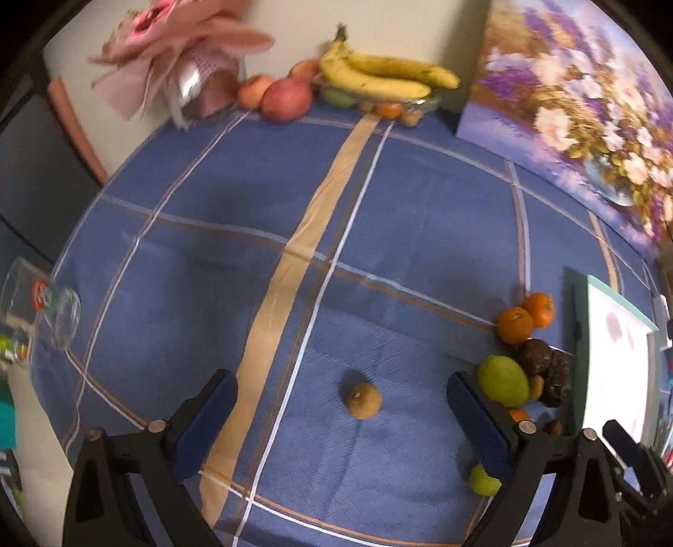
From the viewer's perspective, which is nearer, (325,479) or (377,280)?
(325,479)

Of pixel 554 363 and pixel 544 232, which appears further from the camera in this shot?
pixel 544 232

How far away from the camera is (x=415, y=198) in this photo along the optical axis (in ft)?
0.837

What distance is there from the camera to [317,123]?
311 mm

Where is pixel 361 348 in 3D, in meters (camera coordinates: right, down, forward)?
(0.016, 0.041, 0.197)

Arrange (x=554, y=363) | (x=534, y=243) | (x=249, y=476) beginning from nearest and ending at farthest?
1. (x=249, y=476)
2. (x=554, y=363)
3. (x=534, y=243)

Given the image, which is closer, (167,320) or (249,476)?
(249,476)

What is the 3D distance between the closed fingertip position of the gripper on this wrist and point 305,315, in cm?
8.2

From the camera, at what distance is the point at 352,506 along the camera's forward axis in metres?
0.149

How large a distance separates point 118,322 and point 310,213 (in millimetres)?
233

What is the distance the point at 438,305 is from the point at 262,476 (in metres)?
0.202

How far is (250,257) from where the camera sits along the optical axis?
8.78 inches

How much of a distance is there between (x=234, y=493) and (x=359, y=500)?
97mm

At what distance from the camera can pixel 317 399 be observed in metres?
0.182

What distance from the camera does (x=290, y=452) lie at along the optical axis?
0.165 meters

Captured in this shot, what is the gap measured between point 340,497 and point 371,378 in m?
0.100

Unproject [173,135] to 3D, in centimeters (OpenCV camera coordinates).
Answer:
(-29.3, -28.1, 31.7)

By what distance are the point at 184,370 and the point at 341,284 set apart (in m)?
0.154

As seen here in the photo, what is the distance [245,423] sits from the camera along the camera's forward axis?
0.171m

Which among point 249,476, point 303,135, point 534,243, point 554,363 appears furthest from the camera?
point 303,135

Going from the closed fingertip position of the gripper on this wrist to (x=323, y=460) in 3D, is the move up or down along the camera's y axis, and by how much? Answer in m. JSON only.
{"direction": "down", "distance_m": 0.088}

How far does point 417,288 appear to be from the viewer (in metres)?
0.218

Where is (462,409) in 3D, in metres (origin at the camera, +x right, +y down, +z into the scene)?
(0.050, 0.047, 0.090)

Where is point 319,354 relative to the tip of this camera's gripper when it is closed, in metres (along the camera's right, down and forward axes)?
(-0.016, 0.010, 0.064)

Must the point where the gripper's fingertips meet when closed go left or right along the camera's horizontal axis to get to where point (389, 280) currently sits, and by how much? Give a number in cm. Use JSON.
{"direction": "right", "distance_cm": 4.3}

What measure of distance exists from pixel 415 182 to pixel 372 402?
0.234 meters

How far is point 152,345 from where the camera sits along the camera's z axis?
0.188m
